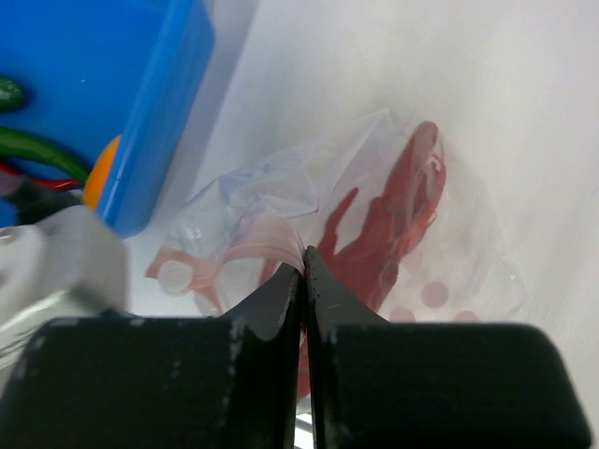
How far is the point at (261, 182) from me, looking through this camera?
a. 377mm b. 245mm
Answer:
a.
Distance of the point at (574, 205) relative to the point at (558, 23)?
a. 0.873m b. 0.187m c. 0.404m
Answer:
b.
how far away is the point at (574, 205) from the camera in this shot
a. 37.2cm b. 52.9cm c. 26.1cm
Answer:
a.
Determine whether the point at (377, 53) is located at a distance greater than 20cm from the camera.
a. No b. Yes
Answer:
b.
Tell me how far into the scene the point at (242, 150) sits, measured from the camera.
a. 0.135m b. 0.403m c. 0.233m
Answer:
b.
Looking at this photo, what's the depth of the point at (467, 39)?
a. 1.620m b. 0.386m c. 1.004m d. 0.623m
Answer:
b.
